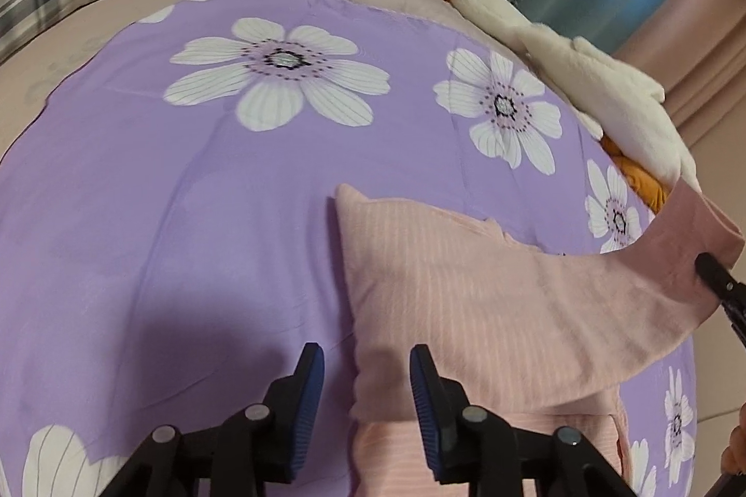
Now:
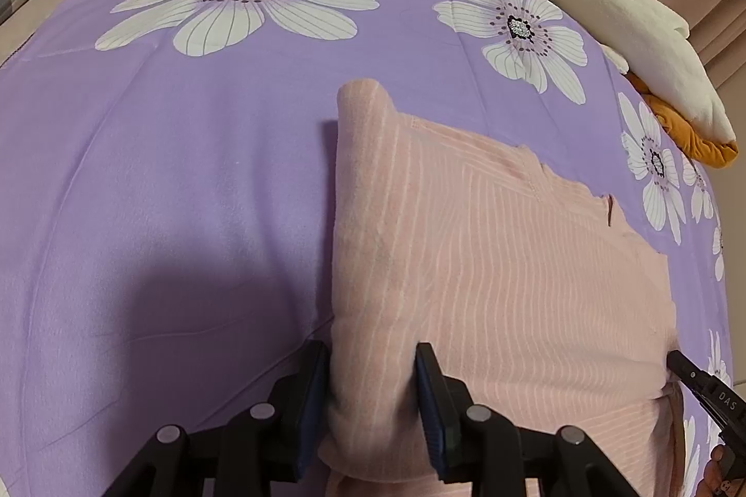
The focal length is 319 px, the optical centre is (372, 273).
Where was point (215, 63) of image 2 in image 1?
[271, 141]
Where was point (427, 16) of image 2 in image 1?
[427, 98]
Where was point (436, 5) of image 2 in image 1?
[436, 86]
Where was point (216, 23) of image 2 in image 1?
[267, 100]
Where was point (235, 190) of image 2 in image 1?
[294, 246]
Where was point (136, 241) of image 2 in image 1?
[227, 271]
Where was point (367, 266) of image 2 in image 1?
[379, 301]
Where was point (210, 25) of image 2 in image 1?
[263, 101]
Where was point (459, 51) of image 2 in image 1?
[450, 133]
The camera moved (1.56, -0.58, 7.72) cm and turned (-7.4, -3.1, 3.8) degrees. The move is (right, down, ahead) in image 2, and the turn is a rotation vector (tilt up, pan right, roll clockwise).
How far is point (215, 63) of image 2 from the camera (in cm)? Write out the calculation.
In image 1: (271, 141)
Lens distortion: too large to triangulate
Estimated depth ≈ 13.7 cm
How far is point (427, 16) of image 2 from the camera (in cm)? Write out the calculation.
In image 1: (427, 98)
Lens distortion: too large to triangulate
Estimated depth ≈ 24.8 cm
